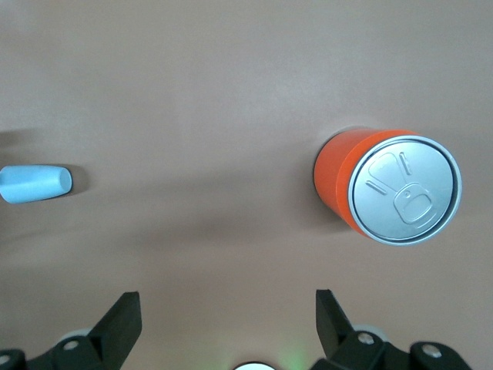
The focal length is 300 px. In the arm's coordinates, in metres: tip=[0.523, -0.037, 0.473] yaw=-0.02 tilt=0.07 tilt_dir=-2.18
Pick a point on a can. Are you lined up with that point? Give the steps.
Can: at (390, 181)
Going straight down, the gripper lands at: (249, 175)
Error right in the picture ≈ 0.210 m
Error up in the picture ≈ 0.017 m, ignoring height (the point only appears below the landing spot because of the viewpoint)
Picture right, in the arm's axes = (cos(yaw), sin(yaw)) = (cos(-0.02), sin(-0.02)) = (1.000, -0.020)
Picture up, in the arm's axes = (-sin(yaw), cos(yaw)) = (0.020, 1.000)
Move = error right × picture right + error up × picture up = 0.210 × (1.000, -0.020) + 0.017 × (0.020, 1.000) = (0.210, 0.013) m
New position = tip + move = (0.523, -0.037) + (0.210, 0.013) = (0.733, -0.024) m
Length of the move = √(0.210² + 0.013²) = 0.210 m
Lined up (within 0.02 m)? 0.210 ≥ 0.02, so no
